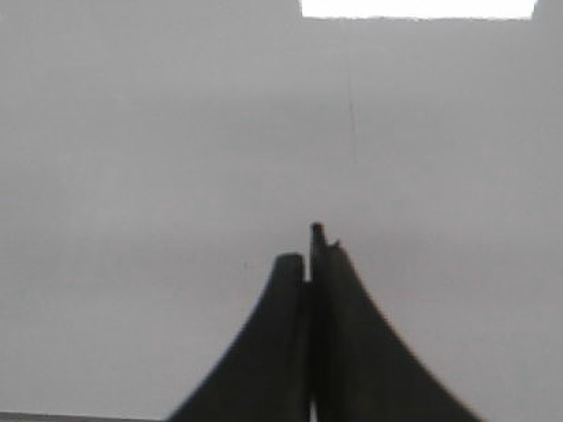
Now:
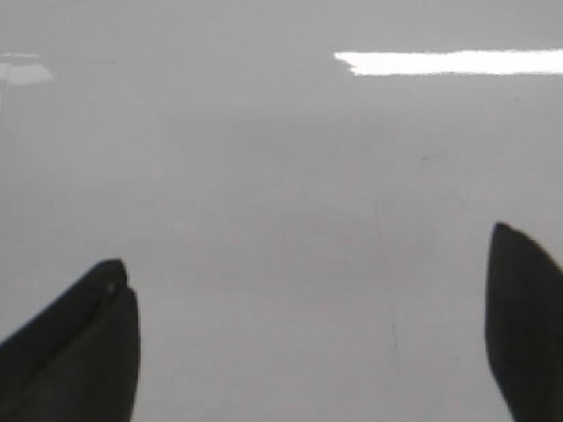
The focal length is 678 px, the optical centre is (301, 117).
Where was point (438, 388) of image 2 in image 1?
[400, 175]
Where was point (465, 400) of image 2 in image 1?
[432, 188]
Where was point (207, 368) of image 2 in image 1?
[127, 163]
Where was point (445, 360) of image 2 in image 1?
[408, 142]
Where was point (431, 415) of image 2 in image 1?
[391, 207]
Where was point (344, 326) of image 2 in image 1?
[290, 106]
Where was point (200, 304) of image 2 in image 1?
[118, 86]
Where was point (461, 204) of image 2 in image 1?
out of view
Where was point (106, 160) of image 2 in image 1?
out of view
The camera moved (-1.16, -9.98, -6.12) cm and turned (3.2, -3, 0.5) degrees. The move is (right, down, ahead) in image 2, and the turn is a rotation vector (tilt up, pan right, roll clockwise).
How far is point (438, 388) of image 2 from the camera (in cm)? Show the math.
Same point in image 1: (400, 175)
Lens distortion: small
Without the rotation = (400, 175) rotated by (-3.2, 3, -0.5) degrees = (438, 213)
Parallax in y = 213 - 388 = -175 px
Pixels from centre = 213 - 117 = 96 px
Depth = (focal length * move down - pixels from centre * move ahead) / parallax = (678 * (-9.98) - 96 * (-6.12)) / (-175) = (-6766.44 - (-587.52)) / (-175) = -6178.92 / (-175) = 35.3 cm
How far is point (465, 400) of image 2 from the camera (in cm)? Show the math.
Same point in image 1: (432, 188)
Lens distortion: small
Without the rotation = (432, 188) rotated by (-3.2, 3, -0.5) degrees = (471, 226)
Parallax in y = 226 - 400 = -174 px
Pixels from centre = 226 - 117 = 109 px
Depth = (focal length * move down - pixels from centre * move ahead) / parallax = (678 * (-9.98) - 109 * (-6.12)) / (-174) = (-6766.44 - (-667.08)) / (-174) = -6099.36 / (-174) = 35.1 cm
